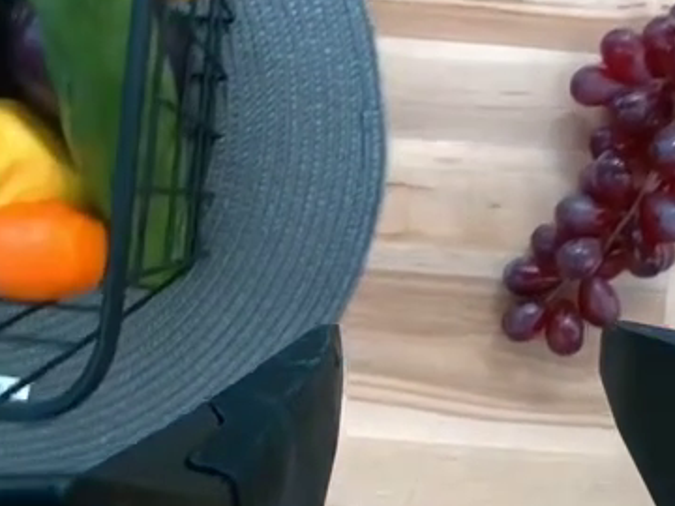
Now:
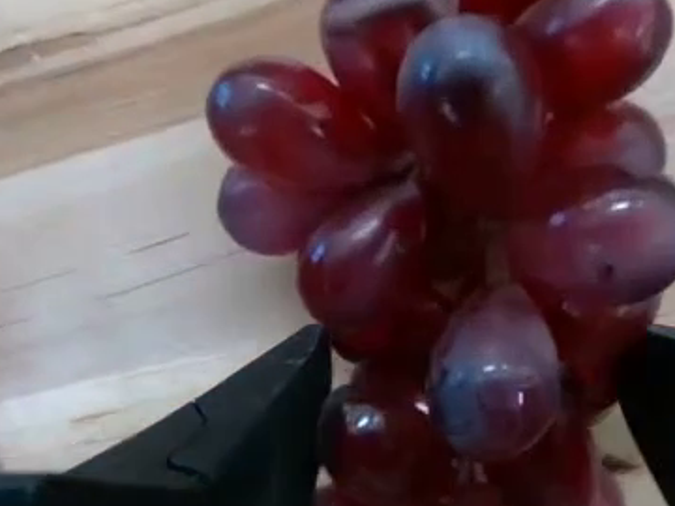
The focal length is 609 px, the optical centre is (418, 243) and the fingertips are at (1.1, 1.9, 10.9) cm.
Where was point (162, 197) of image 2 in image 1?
[524, 74]
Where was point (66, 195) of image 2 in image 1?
[482, 59]
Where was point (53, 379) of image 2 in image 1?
[435, 136]
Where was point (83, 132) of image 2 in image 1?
[502, 36]
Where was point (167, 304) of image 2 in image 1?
[505, 120]
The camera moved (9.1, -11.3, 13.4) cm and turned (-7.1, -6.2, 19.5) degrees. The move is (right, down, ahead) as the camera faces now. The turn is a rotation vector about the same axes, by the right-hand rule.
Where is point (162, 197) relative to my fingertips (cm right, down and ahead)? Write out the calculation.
In image 1: (524, 74)
Lens distortion: small
With the camera's turn undone = (524, 74) rotated by (7.1, 6.2, -19.5) degrees = (518, -53)
Shift in x = 518 - 162 = 356 px
Pixels from centre = 518 - 418 = 100 px
Depth = (focal length · move right - pixels from centre · move ahead) / shift = (609 · 9.1 - 100 · 13.4) / 356 = (5541.9 - 1340) / 356 = 4201.9 / 356 = 11.8 cm
Right of the camera = (x - centre x) · depth / focal length = (162 - 418) · 11.8 / 609 = -5.0 cm
Down from the camera = (y - centre y) · depth / focal length = (197 - 243) · 11.8 / 609 = -0.9 cm
From the fingertips = (right, down, depth) - fingertips = (-5.0, -0.9, 11.8) - (1.1, 1.9, 10.9) = (-6.1, -2.8, 0.9) cm
Between the fingers? no
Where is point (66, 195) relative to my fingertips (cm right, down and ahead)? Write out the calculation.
In image 1: (482, 59)
Lens distortion: small
With the camera's turn undone = (482, 59) rotated by (7.1, 6.2, -19.5) degrees = (470, -52)
Shift in x = 470 - 66 = 404 px
Pixels from centre = 470 - 418 = 52 px
Depth = (focal length · move right - pixels from centre · move ahead) / shift = (609 · 9.1 - 52 · 13.4) / 404 = (5541.9 - 696.8) / 404 = 4845.1 / 404 = 12.0 cm
Right of the camera = (x - centre x) · depth / focal length = (66 - 418) · 12.0 / 609 = -6.9 cm
Down from the camera = (y - centre y) · depth / focal length = (195 - 243) · 12.0 / 609 = -0.9 cm
From the fingertips = (right, down, depth) - fingertips = (-6.9, -0.9, 12.0) - (1.1, 1.9, 10.9) = (-8.0, -2.8, 1.1) cm
Between the fingers? no
